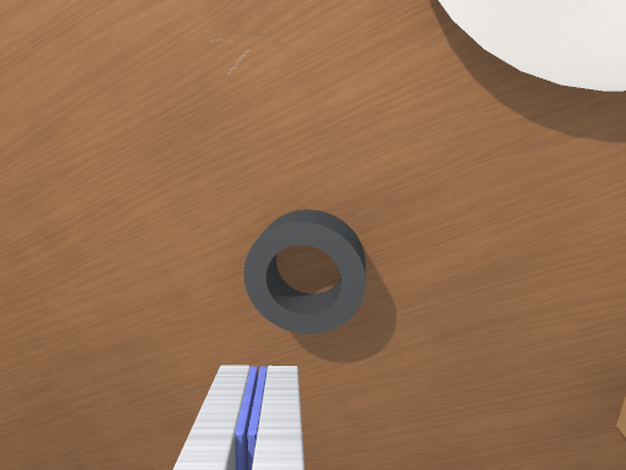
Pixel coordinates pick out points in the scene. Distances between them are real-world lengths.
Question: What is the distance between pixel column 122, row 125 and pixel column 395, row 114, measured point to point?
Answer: approx 0.12 m

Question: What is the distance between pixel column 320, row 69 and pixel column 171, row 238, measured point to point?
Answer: approx 0.10 m

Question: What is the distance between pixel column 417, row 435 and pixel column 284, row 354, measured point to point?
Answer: approx 0.08 m

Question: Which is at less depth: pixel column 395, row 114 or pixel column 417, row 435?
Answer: Pretty sure it's pixel column 395, row 114.

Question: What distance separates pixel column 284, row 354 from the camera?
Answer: Roughly 0.19 m from the viewpoint.

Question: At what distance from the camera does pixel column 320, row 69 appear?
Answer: It's about 0.14 m away.

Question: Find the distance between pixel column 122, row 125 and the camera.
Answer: Roughly 0.16 m.

